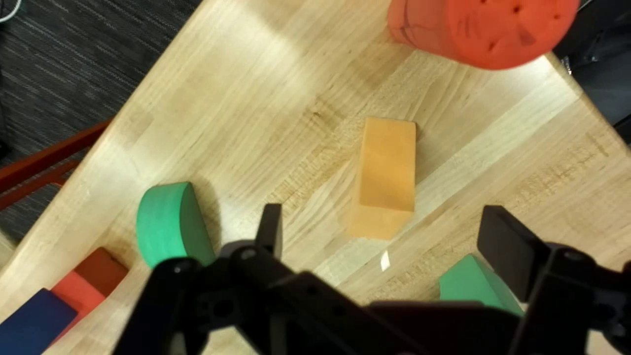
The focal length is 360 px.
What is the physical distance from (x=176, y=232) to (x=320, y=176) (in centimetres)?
11.9

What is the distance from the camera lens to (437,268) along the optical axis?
31.9cm

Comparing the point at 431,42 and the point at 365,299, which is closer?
the point at 431,42

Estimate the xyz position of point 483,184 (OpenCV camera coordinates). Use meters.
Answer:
(0.134, 0.006, 0.288)

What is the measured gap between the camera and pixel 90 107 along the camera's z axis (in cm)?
127.7

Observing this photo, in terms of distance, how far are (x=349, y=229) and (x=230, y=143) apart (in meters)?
0.118

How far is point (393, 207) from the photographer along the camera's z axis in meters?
0.240

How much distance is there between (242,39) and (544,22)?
0.203 meters

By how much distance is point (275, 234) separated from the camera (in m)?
0.127

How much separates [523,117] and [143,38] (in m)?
1.230

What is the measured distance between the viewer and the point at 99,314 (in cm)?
36.2

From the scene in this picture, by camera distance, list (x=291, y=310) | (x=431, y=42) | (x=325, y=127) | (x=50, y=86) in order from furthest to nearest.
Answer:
(x=50, y=86)
(x=325, y=127)
(x=431, y=42)
(x=291, y=310)

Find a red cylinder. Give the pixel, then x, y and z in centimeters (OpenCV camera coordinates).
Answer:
(443, 29), at (4.0, -4.6, 11.3)

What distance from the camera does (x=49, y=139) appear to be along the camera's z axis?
52.41 inches

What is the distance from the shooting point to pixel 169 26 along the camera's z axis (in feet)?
3.813

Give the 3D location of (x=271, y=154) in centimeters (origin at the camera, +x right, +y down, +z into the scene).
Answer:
(-3.5, -1.8, 28.9)

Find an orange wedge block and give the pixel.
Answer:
(387, 168)

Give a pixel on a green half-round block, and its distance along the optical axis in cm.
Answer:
(165,222), 27.6 cm

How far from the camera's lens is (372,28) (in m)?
0.253

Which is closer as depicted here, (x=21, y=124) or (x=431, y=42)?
(x=431, y=42)
